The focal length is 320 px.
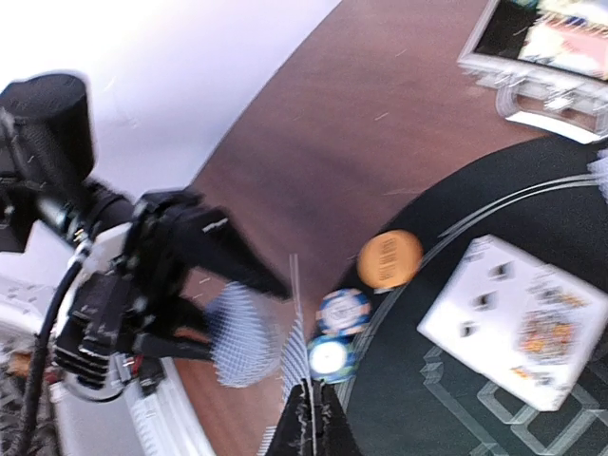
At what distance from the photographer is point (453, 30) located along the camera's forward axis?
0.33m

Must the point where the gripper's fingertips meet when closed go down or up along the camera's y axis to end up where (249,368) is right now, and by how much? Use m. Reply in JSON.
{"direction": "down", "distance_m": 0.026}

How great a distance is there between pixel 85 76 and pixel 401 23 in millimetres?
499

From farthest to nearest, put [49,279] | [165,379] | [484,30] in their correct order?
[49,279], [165,379], [484,30]

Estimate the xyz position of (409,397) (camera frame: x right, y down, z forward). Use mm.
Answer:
(75, 128, 208)

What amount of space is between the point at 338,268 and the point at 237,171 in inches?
9.34

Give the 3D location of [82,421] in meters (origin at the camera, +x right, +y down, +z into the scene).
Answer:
(-0.477, 0.412, 0.474)

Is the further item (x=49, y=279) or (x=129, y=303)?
(x=49, y=279)

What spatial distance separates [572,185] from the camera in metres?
0.19

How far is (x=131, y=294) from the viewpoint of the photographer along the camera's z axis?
170 mm

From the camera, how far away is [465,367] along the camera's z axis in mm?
195

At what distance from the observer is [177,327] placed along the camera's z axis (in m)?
0.20

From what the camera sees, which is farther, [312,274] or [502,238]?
[312,274]

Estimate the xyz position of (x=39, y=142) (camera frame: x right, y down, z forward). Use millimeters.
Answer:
(-146, -45, 128)

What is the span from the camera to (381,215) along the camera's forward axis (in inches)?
11.44

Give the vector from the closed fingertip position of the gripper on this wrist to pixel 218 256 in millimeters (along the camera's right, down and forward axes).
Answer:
(-51, -37, 79)

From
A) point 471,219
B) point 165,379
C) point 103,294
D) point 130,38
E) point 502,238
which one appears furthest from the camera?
point 130,38

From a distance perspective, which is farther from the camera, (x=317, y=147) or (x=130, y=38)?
(x=130, y=38)

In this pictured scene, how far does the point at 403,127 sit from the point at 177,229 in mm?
249

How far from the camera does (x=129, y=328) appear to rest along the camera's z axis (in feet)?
0.60

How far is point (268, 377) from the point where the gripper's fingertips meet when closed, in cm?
22.1

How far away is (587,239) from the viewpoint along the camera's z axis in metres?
0.17

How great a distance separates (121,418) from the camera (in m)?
0.40

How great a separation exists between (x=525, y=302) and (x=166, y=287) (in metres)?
0.25

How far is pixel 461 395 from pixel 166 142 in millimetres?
570

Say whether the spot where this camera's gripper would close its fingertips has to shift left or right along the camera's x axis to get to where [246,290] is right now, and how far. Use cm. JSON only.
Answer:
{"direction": "left", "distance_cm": 3.8}

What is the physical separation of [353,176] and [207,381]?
0.28 meters
